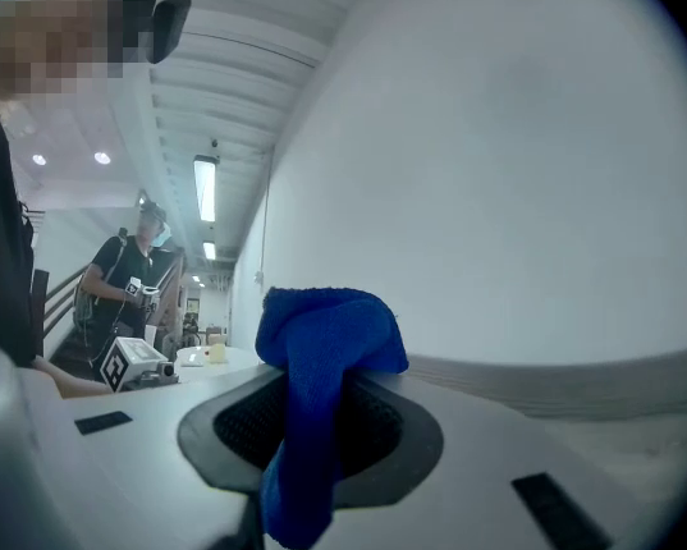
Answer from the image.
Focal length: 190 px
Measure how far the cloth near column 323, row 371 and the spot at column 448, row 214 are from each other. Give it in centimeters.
27.6 centimeters
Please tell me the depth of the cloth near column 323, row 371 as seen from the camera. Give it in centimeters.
8.7 centimeters
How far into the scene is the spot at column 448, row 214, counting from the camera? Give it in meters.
0.263 meters
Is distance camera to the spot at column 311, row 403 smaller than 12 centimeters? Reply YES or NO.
YES
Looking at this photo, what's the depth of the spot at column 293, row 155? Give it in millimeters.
950 millimeters
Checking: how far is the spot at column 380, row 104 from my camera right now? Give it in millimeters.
386 millimeters
